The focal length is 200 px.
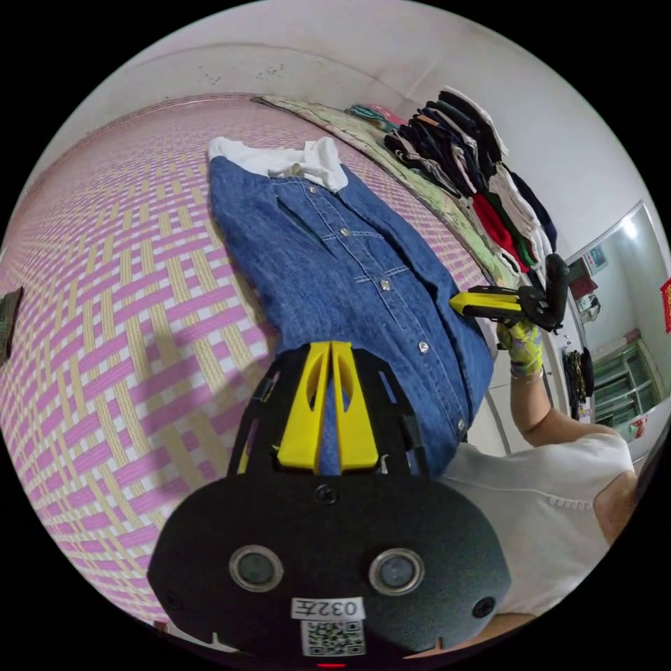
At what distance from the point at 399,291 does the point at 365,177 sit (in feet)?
1.537

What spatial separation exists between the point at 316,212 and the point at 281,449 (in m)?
0.302

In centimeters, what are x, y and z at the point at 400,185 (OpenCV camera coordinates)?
(22.9, -57.9, 56.8)

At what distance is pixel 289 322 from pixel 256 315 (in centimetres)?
3.7

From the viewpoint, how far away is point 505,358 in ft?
4.307

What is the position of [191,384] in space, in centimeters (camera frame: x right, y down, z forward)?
(-12.1, 3.4, 13.4)

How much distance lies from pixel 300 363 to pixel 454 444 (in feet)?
0.824

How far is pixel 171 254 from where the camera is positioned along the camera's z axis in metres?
0.161

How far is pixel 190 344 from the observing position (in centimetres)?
14.4

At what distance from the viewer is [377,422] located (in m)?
0.074

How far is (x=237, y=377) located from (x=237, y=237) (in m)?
0.150

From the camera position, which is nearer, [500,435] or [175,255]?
[175,255]

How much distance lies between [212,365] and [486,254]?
0.786 metres

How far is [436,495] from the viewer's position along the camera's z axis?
44 mm

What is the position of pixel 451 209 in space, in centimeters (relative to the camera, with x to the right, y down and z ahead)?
(41.8, -49.2, 55.6)

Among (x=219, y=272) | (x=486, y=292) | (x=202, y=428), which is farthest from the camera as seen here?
(x=486, y=292)

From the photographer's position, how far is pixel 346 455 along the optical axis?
0.062m

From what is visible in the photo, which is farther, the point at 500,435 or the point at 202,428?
the point at 500,435

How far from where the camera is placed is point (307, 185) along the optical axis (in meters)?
0.272

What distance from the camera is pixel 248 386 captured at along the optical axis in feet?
0.500

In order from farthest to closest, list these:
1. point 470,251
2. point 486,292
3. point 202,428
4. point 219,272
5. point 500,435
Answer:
point 500,435
point 470,251
point 486,292
point 219,272
point 202,428

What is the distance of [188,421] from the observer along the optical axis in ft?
0.402

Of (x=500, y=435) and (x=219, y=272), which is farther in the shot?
(x=500, y=435)
